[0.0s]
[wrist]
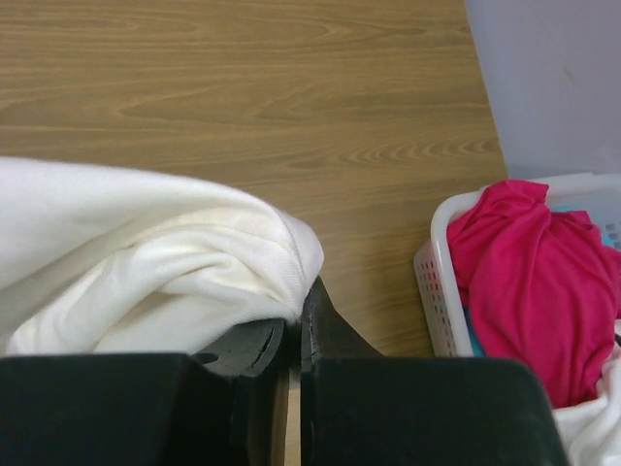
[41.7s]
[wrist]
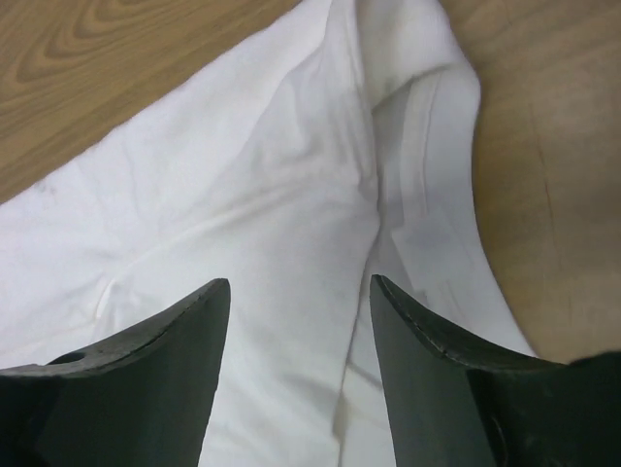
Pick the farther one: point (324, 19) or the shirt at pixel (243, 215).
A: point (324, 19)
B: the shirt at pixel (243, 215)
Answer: B
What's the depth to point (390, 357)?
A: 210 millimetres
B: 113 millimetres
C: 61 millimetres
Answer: B
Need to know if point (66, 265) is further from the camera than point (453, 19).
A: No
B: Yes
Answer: B
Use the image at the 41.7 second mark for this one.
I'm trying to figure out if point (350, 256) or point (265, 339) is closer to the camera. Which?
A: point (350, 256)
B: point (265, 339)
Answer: A
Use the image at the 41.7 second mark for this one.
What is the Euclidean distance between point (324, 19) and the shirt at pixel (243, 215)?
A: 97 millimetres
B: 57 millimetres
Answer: A
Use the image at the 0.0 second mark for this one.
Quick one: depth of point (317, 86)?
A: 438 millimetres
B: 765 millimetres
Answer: A
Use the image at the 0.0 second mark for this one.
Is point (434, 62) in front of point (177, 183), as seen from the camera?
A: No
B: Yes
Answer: A
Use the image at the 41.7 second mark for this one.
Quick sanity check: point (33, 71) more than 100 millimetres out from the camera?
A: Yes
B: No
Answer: A
